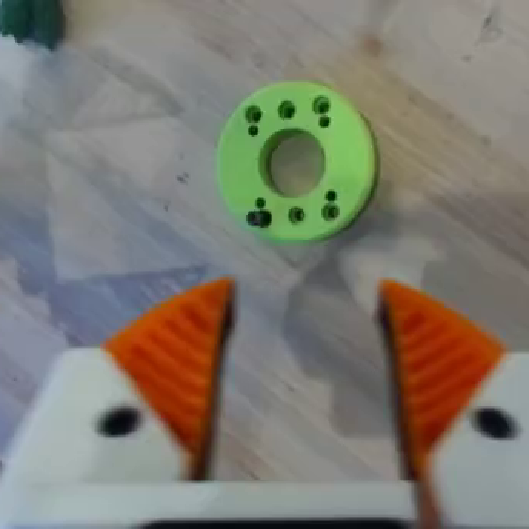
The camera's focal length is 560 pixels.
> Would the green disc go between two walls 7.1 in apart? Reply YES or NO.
YES.
